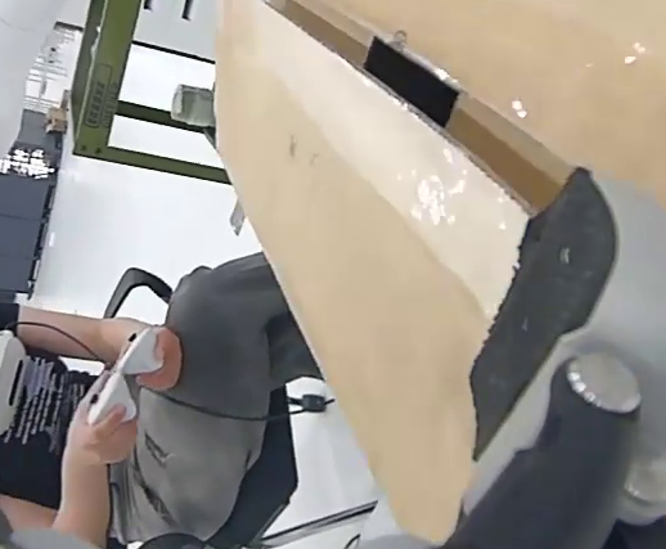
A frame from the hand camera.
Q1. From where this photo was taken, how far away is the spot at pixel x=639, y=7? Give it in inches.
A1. 5.2 inches

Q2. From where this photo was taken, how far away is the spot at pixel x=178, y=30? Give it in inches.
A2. 76.4 inches

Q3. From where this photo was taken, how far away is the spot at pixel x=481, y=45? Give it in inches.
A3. 6.9 inches

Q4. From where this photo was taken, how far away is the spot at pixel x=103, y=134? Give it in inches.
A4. 38.0 inches

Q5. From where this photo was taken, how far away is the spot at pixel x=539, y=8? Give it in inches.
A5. 6.2 inches

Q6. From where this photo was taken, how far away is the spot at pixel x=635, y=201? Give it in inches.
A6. 3.7 inches

